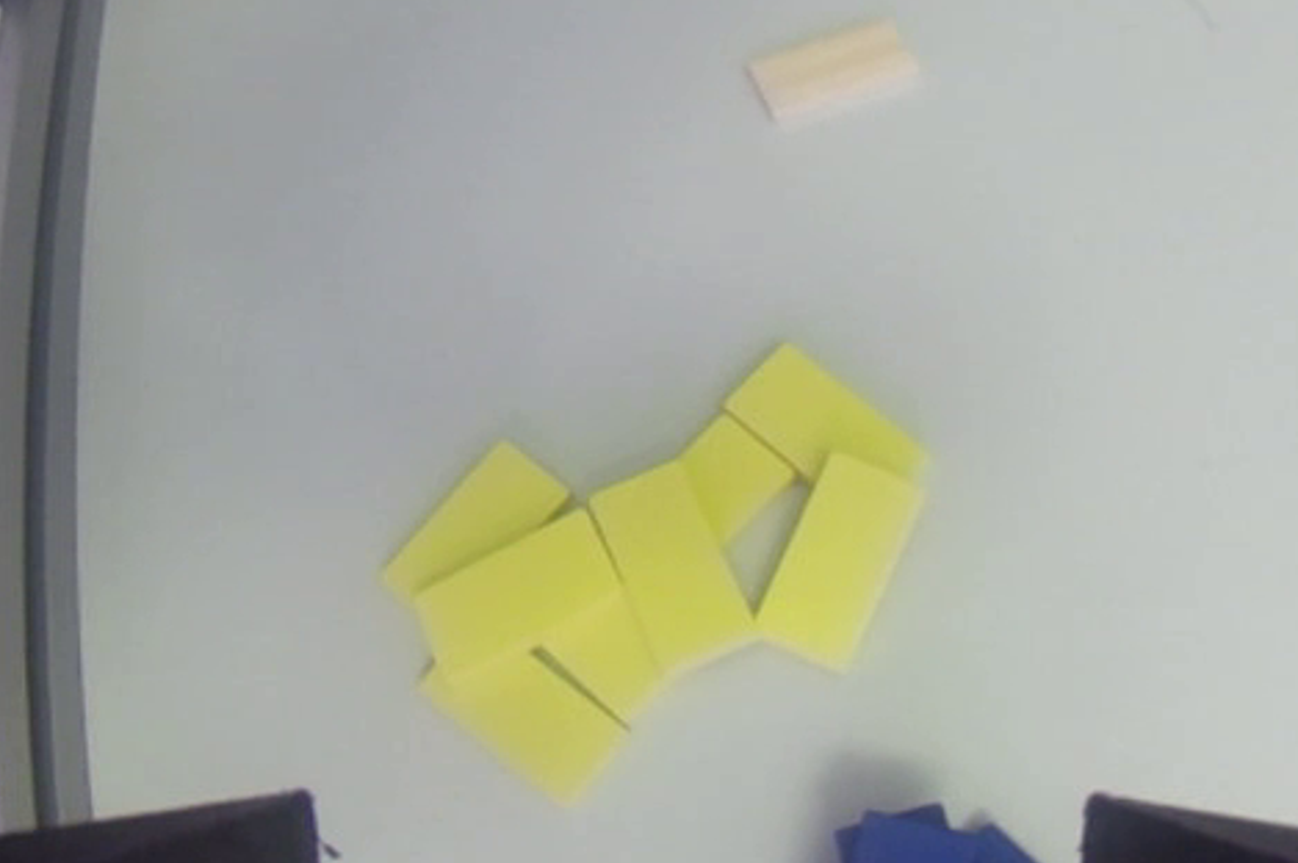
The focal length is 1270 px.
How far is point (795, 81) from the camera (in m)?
0.307
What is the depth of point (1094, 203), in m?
0.290
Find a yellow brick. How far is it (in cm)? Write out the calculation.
Location: (856, 518)
Edge pixels: (796, 651), (881, 468)
Size in pixels = √((881 − 796)² + (651 − 468)²) = 202 px
Real size ≈ 4.1 cm
Depth = focal length × real size / size in pixels = 1270 × 4.1 / 202 = 25.8 cm
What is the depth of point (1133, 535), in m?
0.261
